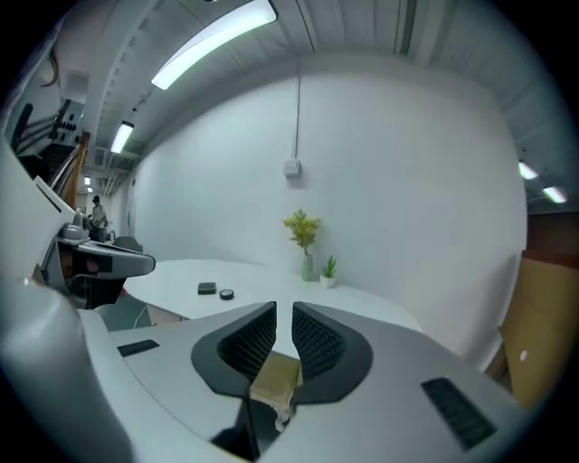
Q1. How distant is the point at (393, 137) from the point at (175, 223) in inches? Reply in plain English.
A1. They're about 76 inches apart.

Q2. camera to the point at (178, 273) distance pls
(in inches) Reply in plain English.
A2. I'd estimate 21 inches.

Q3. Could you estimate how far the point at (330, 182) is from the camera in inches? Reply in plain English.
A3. I'd estimate 27 inches.

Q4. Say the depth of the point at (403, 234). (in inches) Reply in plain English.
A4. Approximately 22 inches.

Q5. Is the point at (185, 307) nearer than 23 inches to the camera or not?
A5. Yes

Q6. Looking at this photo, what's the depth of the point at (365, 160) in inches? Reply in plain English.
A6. About 24 inches.

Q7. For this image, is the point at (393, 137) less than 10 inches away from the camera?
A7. No

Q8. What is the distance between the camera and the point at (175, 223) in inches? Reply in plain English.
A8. Roughly 48 inches from the viewpoint.

